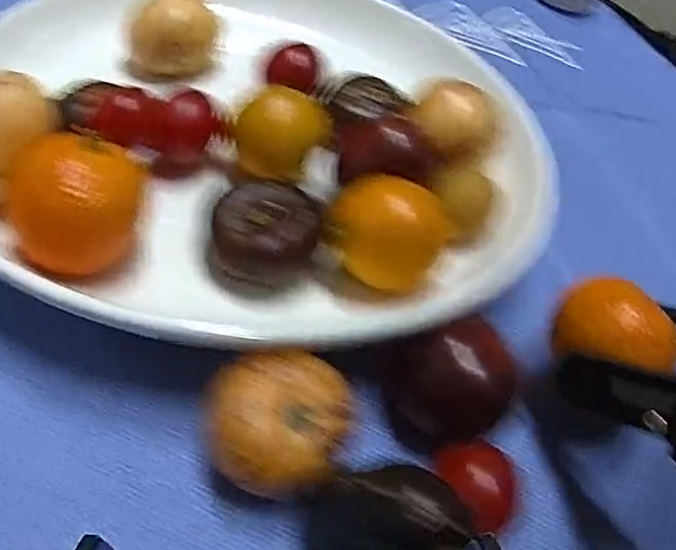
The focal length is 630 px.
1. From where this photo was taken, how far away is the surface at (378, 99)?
260 mm
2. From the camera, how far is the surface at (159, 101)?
213 mm
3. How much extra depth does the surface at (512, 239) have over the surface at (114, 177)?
46 mm
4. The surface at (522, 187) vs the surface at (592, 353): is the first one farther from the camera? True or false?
true
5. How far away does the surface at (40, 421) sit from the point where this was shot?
165 mm
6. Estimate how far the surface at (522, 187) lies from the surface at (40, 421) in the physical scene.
199 mm
